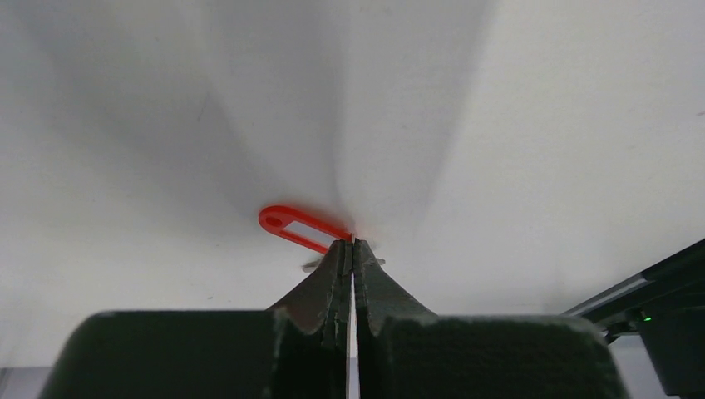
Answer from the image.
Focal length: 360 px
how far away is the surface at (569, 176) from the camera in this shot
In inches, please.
5.0
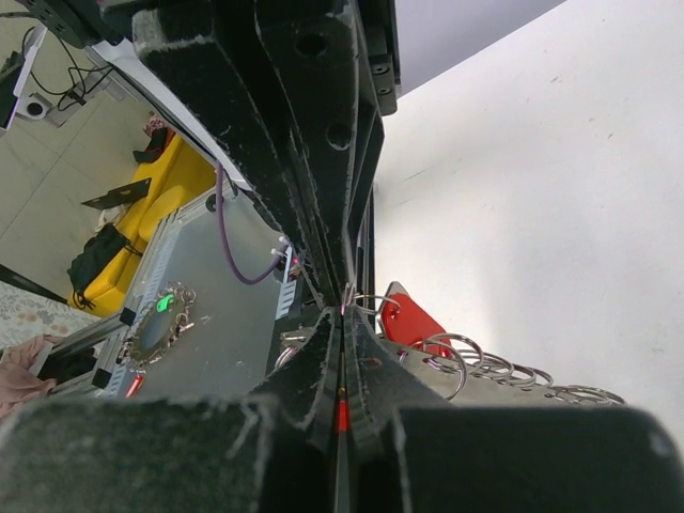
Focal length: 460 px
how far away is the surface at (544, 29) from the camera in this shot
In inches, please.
24.0
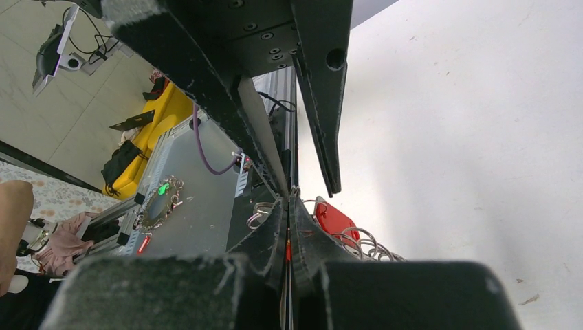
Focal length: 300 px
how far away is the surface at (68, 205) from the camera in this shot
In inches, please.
87.1
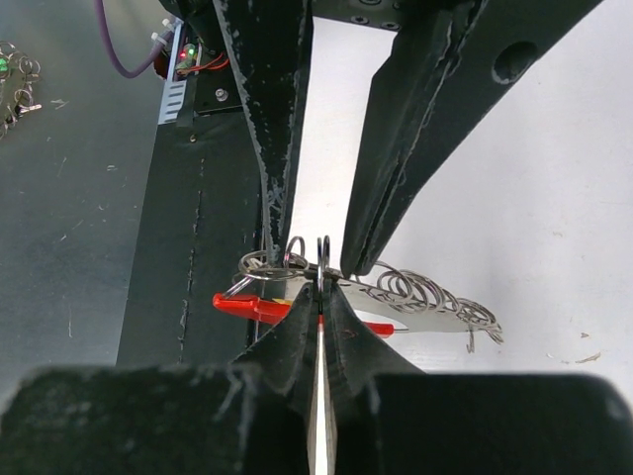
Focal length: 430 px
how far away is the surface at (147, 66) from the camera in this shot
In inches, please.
19.8
